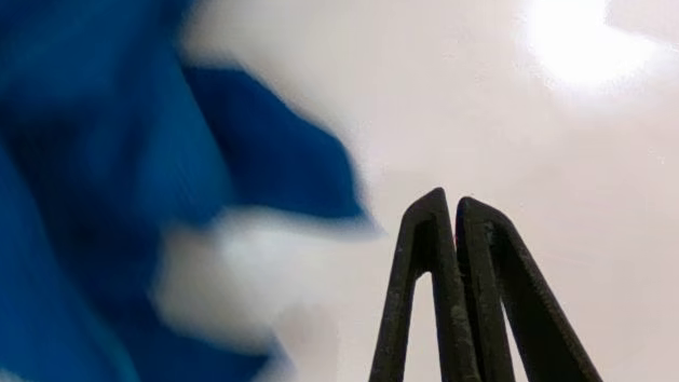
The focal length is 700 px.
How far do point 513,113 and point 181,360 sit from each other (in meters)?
0.132

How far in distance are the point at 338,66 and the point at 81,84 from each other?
3.45 inches

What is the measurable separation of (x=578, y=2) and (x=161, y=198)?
5.87 inches

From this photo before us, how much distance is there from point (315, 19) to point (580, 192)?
4.24 inches

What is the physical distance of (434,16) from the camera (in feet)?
0.781

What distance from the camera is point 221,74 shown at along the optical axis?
9.21 inches

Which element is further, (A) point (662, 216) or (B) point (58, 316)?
(A) point (662, 216)

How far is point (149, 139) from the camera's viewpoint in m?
0.199

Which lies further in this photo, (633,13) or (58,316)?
(633,13)

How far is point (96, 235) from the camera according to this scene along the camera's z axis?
0.200 metres

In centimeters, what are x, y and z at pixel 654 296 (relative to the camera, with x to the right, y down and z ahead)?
(10.9, 3.6, 22.9)

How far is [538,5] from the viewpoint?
23.4 cm

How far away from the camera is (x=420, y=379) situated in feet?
0.791

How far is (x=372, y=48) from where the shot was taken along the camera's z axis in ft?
0.789

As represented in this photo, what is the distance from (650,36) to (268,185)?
13.8cm

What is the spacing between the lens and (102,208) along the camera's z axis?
19.7cm

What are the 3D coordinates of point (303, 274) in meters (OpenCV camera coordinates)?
(-0.012, 0.029, 0.242)

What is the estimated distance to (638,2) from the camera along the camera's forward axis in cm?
23.1

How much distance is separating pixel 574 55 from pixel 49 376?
0.184m

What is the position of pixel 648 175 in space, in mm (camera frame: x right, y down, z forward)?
(106, -5, 230)
